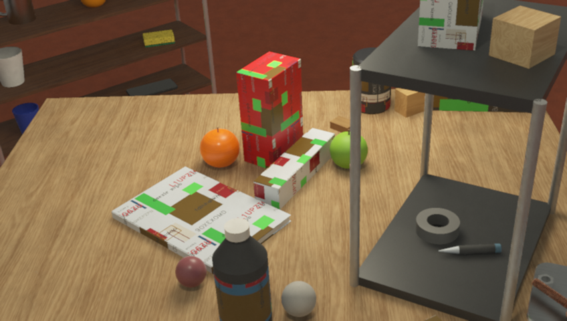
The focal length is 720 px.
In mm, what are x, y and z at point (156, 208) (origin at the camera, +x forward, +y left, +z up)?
(1138, 199, -76)

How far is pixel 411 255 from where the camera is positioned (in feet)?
3.314

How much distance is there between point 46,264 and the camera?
105.4 centimetres

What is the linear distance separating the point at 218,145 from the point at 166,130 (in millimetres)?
199

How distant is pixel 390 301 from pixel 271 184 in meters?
0.280

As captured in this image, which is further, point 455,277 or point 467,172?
point 467,172

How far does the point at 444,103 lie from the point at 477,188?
0.284 metres

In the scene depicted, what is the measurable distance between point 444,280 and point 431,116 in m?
0.278

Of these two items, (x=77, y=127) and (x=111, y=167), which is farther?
(x=77, y=127)

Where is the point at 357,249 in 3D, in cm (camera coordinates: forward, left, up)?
(95.0, -9.7, -11.7)

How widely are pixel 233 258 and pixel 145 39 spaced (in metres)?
1.557

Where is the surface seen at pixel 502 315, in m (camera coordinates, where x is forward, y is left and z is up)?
(0.882, -0.267, -0.189)

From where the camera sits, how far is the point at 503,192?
3.702 ft

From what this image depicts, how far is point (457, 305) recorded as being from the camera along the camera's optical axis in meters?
0.924

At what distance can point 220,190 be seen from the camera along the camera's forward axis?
1174mm

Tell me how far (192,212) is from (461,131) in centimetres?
52.4

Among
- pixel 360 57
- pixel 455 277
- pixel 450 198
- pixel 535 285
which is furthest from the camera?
pixel 360 57

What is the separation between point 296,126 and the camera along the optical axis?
1259 mm

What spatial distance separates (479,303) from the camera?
0.924 metres

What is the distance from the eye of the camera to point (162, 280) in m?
1.013

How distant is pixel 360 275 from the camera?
980mm

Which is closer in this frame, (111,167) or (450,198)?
(450,198)

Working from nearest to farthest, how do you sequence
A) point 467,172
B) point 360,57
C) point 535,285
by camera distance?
point 535,285, point 467,172, point 360,57
